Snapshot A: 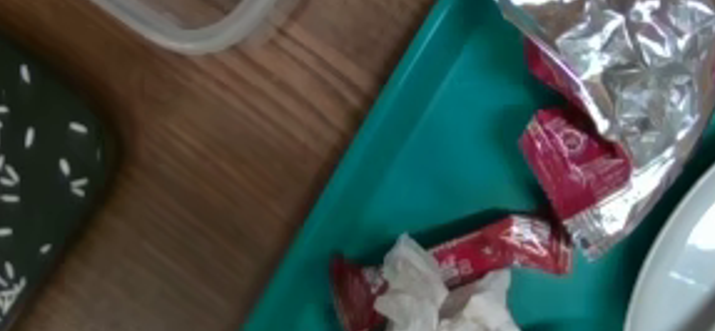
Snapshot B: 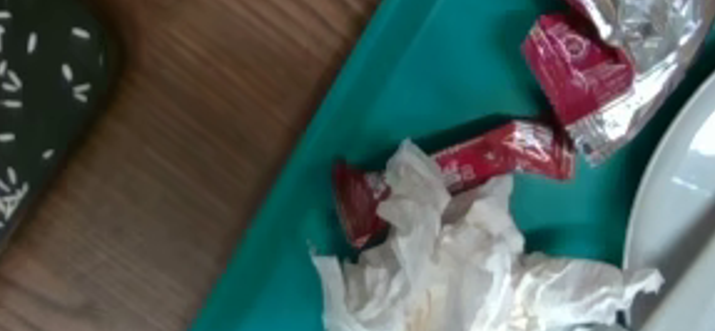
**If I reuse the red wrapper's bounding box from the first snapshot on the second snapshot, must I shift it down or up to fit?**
Up

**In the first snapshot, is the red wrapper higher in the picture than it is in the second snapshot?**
No

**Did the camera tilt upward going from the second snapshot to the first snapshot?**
Yes

